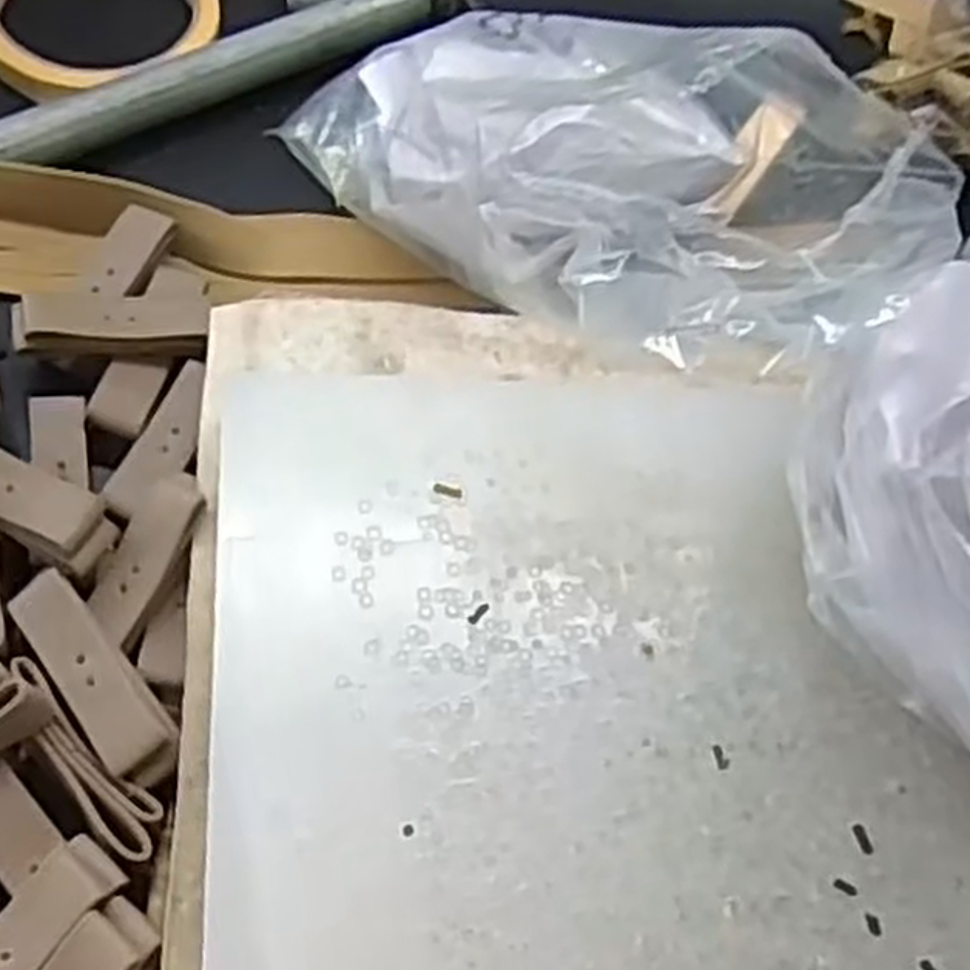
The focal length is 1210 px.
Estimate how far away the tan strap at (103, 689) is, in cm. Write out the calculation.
Edge pixels: (27, 584), (163, 775)
Physical size ≈ 6.1 cm
Size in the image = √((163 - 27)² + (775 - 584)²) = 234 px
Depth = focal length · physical size / size in the image = 1210 · 6.1 / 234 = 31.5 cm
